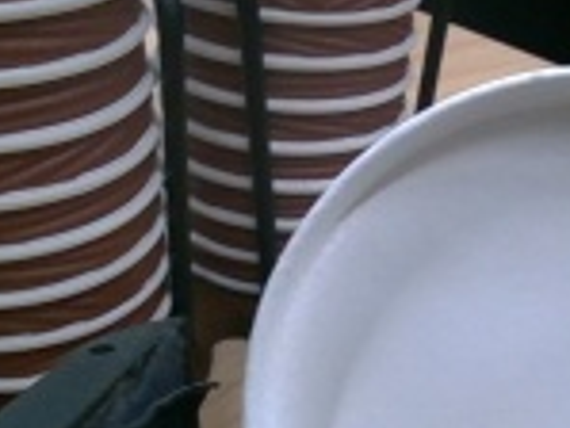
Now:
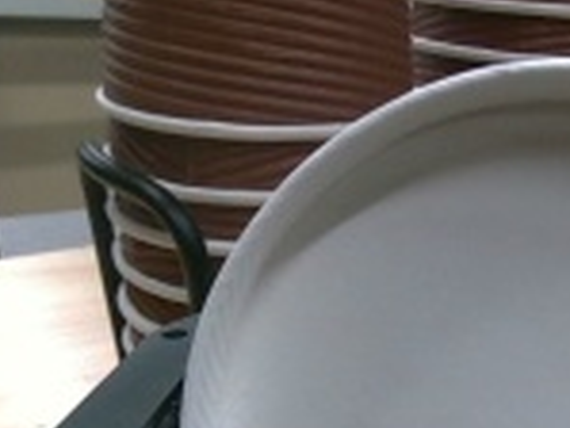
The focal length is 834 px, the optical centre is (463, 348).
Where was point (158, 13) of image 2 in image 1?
out of view
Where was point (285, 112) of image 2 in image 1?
out of view
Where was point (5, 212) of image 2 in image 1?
out of view
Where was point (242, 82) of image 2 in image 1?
out of view
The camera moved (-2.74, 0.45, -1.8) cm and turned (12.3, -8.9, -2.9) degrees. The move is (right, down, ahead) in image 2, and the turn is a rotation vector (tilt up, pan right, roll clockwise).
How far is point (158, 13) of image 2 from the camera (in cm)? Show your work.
Same point in image 1: out of view, so can't triangulate
Depth by eye ≈ 19.4 cm
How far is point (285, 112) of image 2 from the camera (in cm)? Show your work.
Same point in image 1: out of view, so can't triangulate
Depth by eye ≈ 19.9 cm
